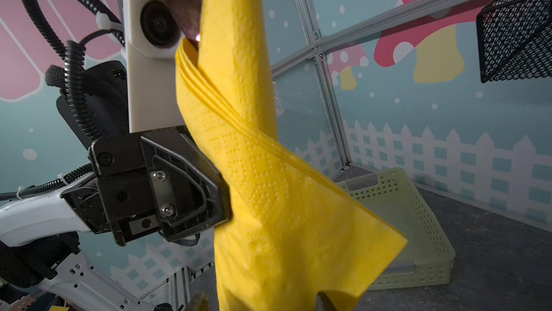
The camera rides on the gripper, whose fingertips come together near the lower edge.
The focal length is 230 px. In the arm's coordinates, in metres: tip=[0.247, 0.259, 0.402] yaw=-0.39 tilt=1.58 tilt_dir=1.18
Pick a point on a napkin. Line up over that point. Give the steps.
Napkin: at (275, 232)
Where the gripper would land: (257, 309)
Offset right in the image ≈ 0.021 m
Offset up in the image ≈ -0.003 m
Image right, in the arm's axes = (cos(yaw), sin(yaw)) = (cos(-0.39), sin(-0.39)) = (0.925, -0.380)
Image up, in the arm's axes = (-sin(yaw), cos(yaw)) = (0.380, 0.925)
Move = offset right · image right + offset up · image up = 0.021 · (0.925, -0.380) + (-0.003) · (0.380, 0.925) = (0.018, -0.011) m
Target = tip + move = (0.247, 0.259) + (0.018, -0.011) = (0.265, 0.248) m
Length of the move = √(0.018² + (-0.011)²) = 0.021 m
Lined up already (within 0.02 m)? 0.021 ≥ 0.02, so no
